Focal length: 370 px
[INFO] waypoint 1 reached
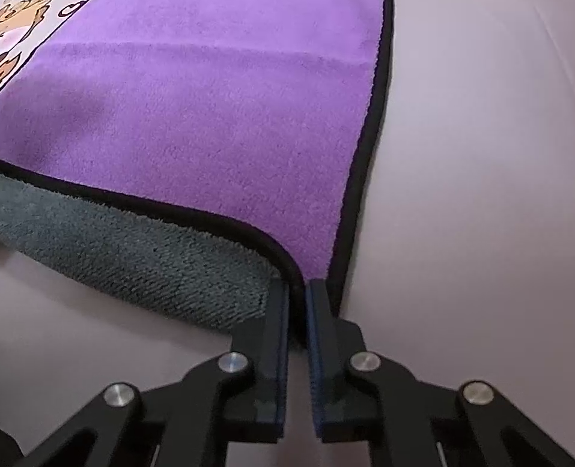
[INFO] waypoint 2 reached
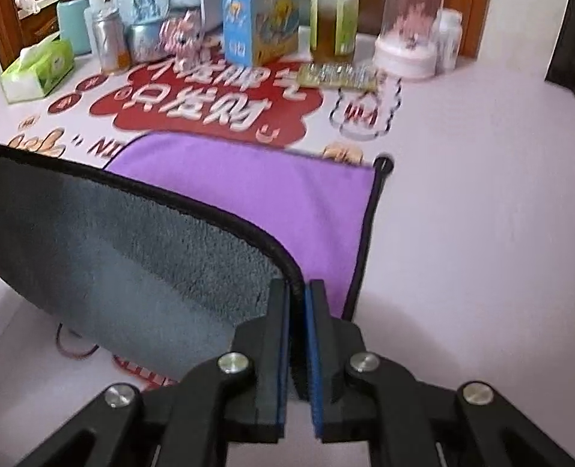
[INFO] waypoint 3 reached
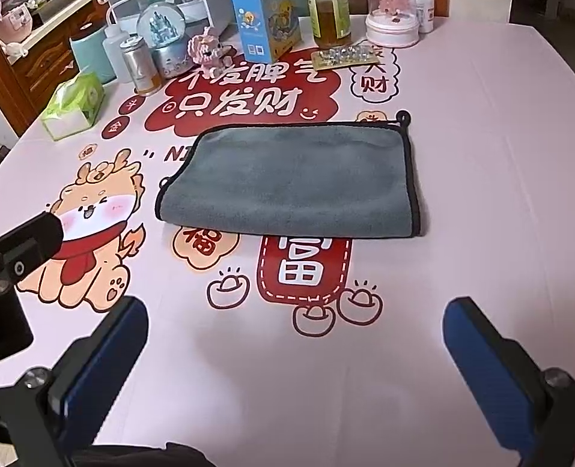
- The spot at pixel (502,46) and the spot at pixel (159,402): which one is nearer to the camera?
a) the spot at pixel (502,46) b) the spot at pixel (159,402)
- b)
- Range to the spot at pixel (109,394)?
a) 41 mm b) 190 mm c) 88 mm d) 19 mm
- c)
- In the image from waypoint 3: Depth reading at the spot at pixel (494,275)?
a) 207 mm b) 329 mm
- b)
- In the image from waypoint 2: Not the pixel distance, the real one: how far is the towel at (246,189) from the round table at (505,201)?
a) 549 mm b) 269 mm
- b)
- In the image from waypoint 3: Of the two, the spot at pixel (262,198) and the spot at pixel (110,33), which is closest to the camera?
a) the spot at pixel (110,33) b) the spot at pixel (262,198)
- b)
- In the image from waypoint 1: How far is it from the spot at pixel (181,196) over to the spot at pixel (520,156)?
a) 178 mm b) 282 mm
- a)
